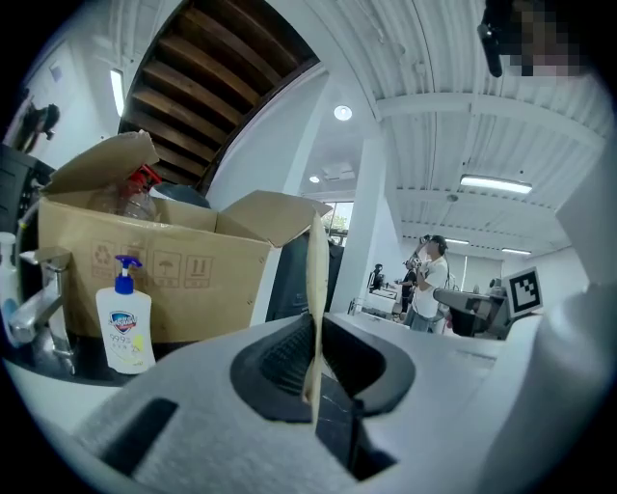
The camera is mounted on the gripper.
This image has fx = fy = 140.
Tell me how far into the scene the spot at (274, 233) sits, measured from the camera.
42.5 cm
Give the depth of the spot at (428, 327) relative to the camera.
117.9 cm
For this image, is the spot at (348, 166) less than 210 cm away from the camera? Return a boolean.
false
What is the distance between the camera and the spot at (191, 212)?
58.8 cm
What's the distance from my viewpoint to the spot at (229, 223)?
59.3 cm
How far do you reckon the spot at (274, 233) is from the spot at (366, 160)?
151.1 cm
